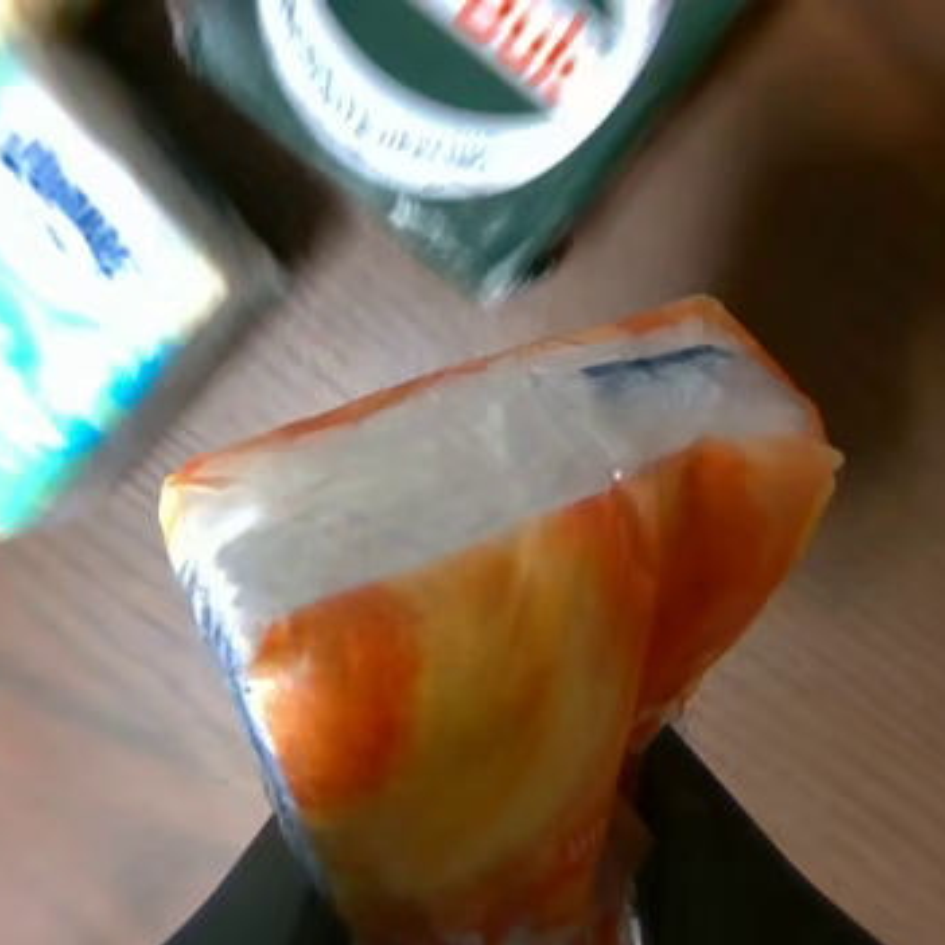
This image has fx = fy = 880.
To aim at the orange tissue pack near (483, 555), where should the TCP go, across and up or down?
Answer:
right by 1 mm; up by 39 mm
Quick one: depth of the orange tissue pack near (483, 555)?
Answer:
66 mm
